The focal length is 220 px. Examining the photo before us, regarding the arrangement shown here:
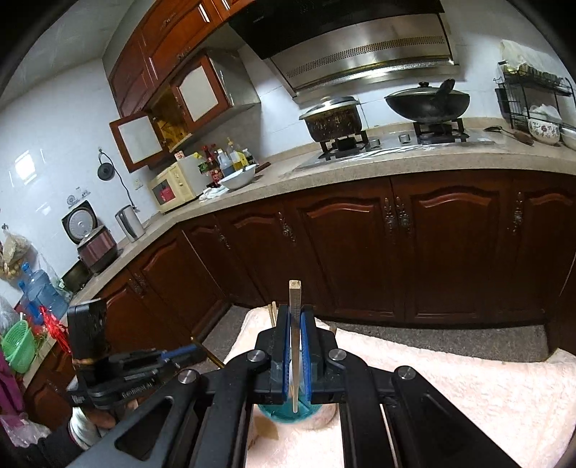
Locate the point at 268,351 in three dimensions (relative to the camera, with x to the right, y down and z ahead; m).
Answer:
(-0.009, 0.038, 0.083)

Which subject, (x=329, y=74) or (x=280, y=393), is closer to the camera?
(x=280, y=393)

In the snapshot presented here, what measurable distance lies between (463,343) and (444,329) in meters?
0.126

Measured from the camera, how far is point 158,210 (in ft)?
5.178

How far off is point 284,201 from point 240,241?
0.361 metres

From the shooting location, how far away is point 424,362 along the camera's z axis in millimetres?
295

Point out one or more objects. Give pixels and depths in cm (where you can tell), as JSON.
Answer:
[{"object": "single wooden chopstick", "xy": [295, 316], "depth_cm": 11.0}, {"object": "dish rack", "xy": [532, 104]}, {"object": "pot", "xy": [333, 120], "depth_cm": 66.8}, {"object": "stone counter", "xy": [360, 169], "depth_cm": 56.6}, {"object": "wok", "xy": [428, 102], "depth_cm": 46.8}, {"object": "cup", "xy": [288, 412]}]

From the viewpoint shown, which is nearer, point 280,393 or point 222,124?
point 280,393

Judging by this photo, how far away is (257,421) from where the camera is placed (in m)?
0.356

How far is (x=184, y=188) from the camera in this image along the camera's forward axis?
1276 millimetres

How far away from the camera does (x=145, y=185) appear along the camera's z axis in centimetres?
146.1

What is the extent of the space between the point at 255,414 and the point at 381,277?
645 millimetres

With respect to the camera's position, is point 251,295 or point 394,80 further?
point 251,295

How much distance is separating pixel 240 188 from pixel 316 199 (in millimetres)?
382

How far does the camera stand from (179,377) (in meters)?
0.062

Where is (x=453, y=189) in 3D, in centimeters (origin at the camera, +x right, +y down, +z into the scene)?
(45.8, -18.7, 47.9)

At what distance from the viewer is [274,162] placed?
1269 millimetres

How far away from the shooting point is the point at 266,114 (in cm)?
112.1
